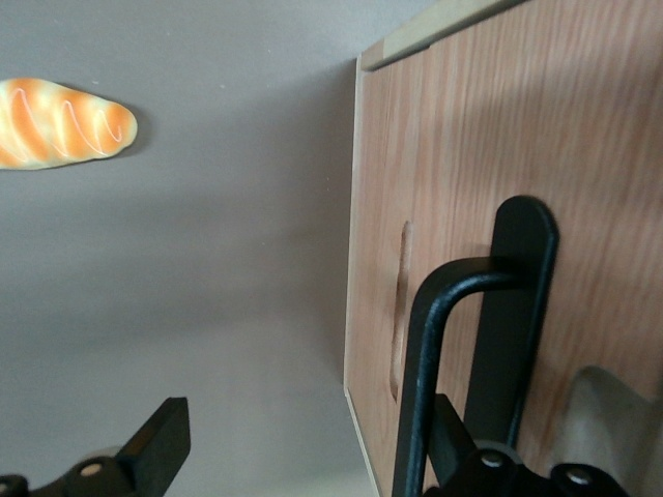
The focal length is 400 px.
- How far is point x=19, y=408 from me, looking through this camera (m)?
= 0.39
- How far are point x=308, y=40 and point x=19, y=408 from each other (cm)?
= 44
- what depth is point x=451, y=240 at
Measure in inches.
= 7
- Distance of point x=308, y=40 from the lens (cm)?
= 33
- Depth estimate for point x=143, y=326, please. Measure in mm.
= 384
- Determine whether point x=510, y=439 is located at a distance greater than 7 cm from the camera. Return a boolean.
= true
